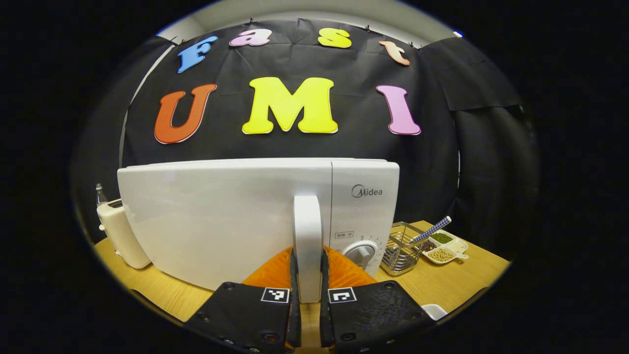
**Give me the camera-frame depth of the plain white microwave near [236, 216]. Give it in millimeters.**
About 127 millimeters.

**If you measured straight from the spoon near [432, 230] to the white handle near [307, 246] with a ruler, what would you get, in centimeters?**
About 22.0 centimeters.

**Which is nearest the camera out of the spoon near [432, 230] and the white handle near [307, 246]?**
The white handle.

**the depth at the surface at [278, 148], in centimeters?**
About 52.1 centimeters.

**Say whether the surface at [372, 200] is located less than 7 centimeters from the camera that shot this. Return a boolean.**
False

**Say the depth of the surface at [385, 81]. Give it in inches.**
About 21.1 inches.

